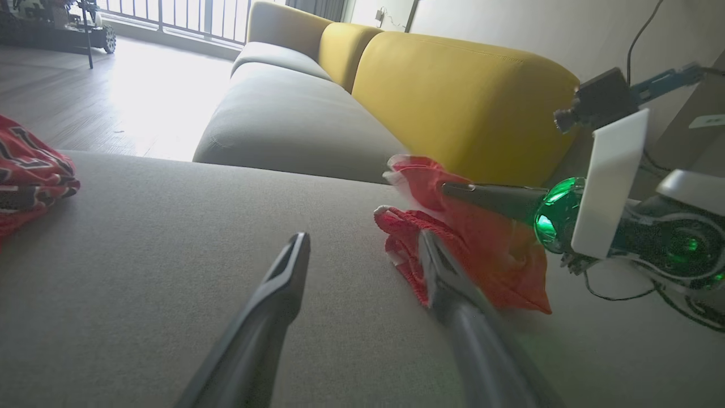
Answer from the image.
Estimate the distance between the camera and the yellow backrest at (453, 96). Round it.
71 cm
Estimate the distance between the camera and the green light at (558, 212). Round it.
19 cm
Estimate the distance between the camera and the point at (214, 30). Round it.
289 cm
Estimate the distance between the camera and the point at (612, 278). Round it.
42 cm
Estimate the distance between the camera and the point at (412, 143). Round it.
84 cm
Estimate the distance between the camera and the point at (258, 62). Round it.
137 cm
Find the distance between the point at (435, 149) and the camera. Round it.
75 cm
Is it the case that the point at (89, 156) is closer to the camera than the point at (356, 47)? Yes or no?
Yes
